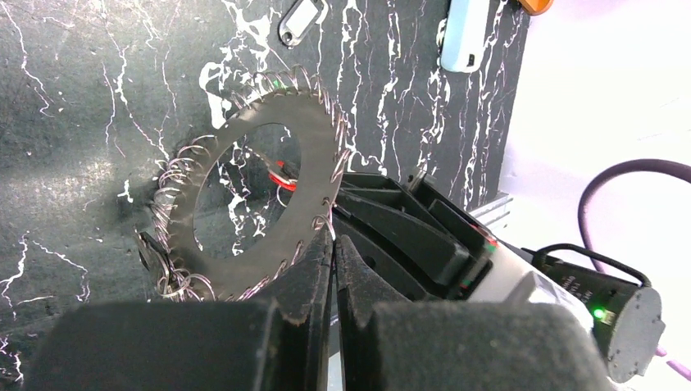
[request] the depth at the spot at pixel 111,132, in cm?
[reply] That's 21.7 cm.
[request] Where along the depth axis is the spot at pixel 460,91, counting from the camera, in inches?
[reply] Close to 19.0 in.
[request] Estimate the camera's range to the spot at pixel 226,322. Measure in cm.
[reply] Maybe 3.2 cm.
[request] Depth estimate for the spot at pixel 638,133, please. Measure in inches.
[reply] It's about 21.1 in away.
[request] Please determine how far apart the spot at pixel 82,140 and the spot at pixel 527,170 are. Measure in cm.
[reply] Somewhere around 67.4 cm.
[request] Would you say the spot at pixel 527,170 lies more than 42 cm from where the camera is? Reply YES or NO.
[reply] YES
